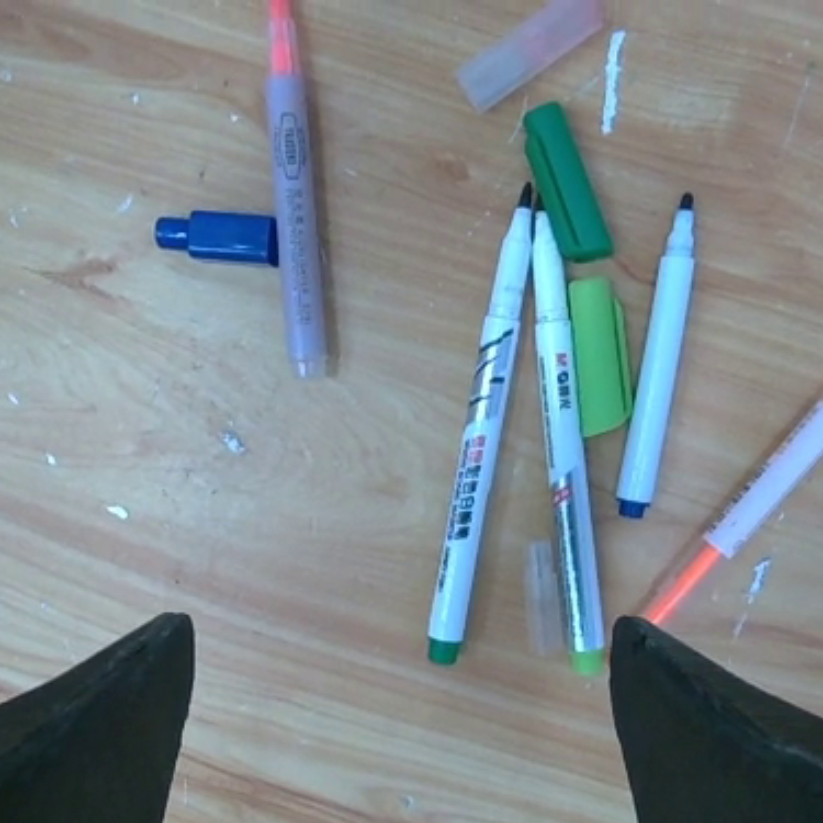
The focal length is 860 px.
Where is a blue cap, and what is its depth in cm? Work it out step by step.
Pixel: (209, 235)
Edge pixels: (154, 230), (274, 241)
Size in the image = sqrt((274 - 154)**2 + (241 - 230)**2) = 121 px
Real size ~ 3.5 cm
Distance = focal length * real size / size in the image = 860 * 3.5 / 121 = 24.9 cm
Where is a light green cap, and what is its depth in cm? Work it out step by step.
Pixel: (595, 312)
Edge pixels: (594, 277), (608, 430)
Size in the image = sqrt((608 - 594)**2 + (430 - 277)**2) = 154 px
Real size ~ 4.1 cm
Distance = focal length * real size / size in the image = 860 * 4.1 / 154 = 22.9 cm
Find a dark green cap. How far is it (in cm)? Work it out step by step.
Pixel: (560, 176)
Edge pixels: (535, 110), (591, 260)
Size in the image = sqrt((591 - 535)**2 + (260 - 110)**2) = 160 px
Real size ~ 4.2 cm
Distance = focal length * real size / size in the image = 860 * 4.2 / 160 = 22.6 cm
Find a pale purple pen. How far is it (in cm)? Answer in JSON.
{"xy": [292, 174], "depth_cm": 23.0}
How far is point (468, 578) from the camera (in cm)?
24.4
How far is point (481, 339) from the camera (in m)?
0.236
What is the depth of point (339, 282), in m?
0.244
